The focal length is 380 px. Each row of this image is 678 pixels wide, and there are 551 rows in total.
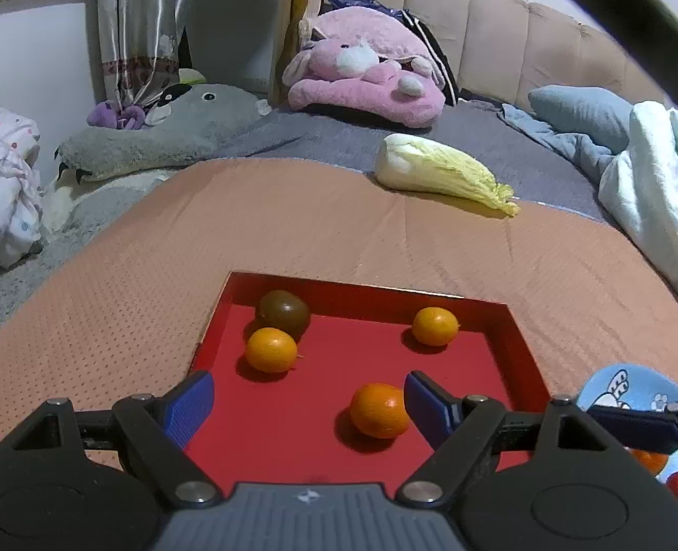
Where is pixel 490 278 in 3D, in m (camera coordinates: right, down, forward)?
(0.162, 0.002, 0.391)

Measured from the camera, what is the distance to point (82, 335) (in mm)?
250

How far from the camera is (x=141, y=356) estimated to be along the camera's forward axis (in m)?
0.246

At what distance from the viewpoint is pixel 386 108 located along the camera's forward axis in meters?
0.785

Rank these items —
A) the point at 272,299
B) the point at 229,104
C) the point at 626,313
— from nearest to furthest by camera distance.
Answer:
the point at 272,299 → the point at 626,313 → the point at 229,104

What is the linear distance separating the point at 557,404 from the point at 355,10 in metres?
1.462

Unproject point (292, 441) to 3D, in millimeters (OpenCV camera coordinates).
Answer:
(-27, 101, 217)

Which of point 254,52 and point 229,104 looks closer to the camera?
point 229,104

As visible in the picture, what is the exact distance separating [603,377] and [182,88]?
1431 millimetres

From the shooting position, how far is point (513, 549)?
4.3 centimetres

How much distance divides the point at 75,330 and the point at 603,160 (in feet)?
3.781

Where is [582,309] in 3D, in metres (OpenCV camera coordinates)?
(0.278, 0.035, 0.372)

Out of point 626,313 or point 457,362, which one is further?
point 626,313

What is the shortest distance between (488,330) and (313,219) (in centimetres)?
22.8

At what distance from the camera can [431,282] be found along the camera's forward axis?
37.4 cm

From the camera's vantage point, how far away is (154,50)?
1091mm

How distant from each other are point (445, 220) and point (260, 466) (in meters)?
0.382

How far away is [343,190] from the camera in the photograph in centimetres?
51.2

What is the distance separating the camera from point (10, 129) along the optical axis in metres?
0.573

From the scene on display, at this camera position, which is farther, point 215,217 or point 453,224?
point 453,224

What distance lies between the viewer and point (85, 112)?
1143 mm

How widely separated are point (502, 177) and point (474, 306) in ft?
1.586

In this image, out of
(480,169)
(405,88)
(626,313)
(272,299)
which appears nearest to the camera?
(272,299)
